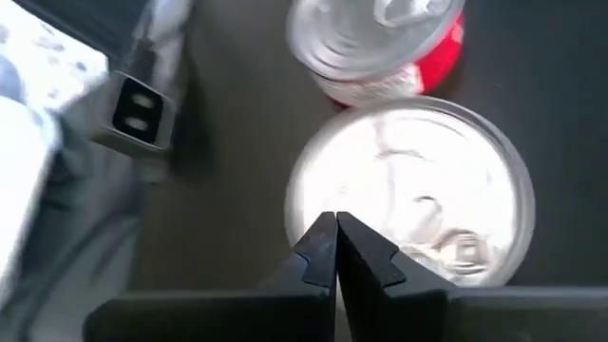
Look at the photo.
* **the red-sided tuna can located at x=404, y=47–the spot at x=274, y=176 distance:** 0.098 m.
* **distance from camera to the red-sided tuna can located at x=404, y=47:** 0.134 m.
* **the spot at x=185, y=135 camera depth:** 0.233 m.
* **point-to-point distance the spot at x=119, y=83–the silver-topped can located at x=417, y=205:** 0.203 m.
* **distance camera to the silver-topped can located at x=417, y=205:** 0.130 m.
* **distant one of the spot at x=274, y=176, the spot at x=351, y=40:** The spot at x=274, y=176.
